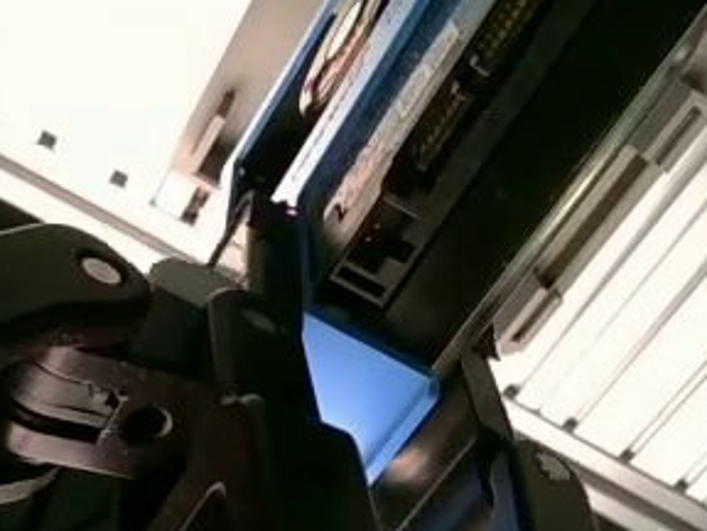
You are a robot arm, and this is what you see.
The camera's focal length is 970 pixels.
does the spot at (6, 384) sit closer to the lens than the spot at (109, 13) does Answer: yes
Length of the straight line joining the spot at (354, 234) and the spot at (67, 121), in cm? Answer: 36.7 centimetres
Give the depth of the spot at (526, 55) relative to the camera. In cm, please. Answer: 13.5 centimetres
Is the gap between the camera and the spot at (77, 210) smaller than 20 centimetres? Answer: no
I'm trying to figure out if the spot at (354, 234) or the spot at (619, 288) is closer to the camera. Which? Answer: the spot at (354, 234)
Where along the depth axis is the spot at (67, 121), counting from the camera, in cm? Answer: 47.3 centimetres
